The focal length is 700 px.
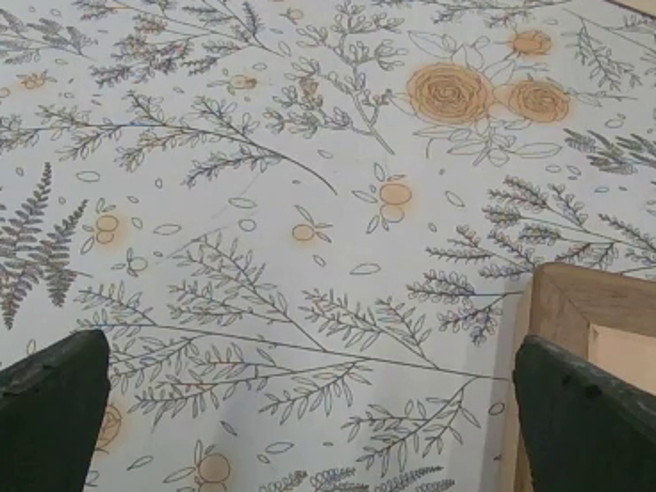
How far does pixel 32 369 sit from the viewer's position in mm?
117

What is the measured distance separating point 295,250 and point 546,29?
0.180 m

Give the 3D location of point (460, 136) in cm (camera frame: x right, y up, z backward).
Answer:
(5.8, 4.8, -30.7)

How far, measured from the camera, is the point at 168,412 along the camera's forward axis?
0.765ft

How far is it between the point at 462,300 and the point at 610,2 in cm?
20.1

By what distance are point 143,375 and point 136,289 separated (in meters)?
0.036

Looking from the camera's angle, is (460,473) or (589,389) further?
(460,473)

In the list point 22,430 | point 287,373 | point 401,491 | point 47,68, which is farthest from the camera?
point 47,68

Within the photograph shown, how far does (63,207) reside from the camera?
28.1cm

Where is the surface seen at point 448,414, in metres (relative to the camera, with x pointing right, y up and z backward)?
(0.041, -0.057, -0.236)

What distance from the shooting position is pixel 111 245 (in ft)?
0.888

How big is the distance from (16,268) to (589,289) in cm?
21.0

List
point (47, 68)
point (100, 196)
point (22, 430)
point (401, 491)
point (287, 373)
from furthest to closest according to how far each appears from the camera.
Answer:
point (47, 68), point (100, 196), point (287, 373), point (401, 491), point (22, 430)

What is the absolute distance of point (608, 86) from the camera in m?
0.327

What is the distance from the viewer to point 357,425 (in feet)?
0.763

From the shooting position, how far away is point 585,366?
0.124 meters

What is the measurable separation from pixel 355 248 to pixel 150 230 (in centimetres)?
8.1

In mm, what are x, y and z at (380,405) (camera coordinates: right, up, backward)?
(18, -55, -237)

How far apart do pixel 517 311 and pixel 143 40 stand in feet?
0.717

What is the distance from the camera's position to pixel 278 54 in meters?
0.334

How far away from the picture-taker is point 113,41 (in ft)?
1.105

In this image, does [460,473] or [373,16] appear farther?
[373,16]

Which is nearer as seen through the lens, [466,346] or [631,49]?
[466,346]
